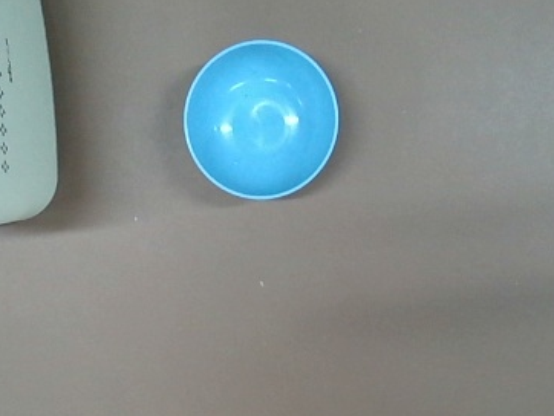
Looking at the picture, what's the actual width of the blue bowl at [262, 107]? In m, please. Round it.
0.14 m, roughly.
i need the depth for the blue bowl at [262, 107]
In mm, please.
Close to 556 mm.
